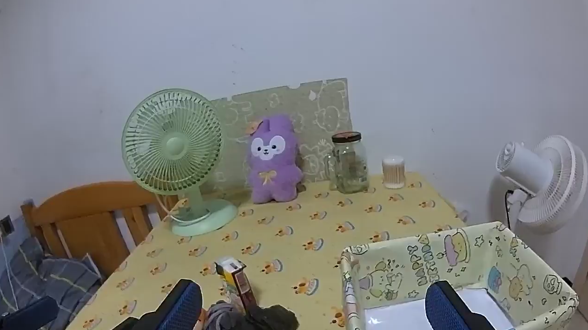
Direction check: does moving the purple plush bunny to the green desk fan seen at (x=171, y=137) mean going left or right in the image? left
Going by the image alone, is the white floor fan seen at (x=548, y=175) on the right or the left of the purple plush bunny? right
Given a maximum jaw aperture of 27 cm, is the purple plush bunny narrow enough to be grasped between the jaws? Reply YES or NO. YES
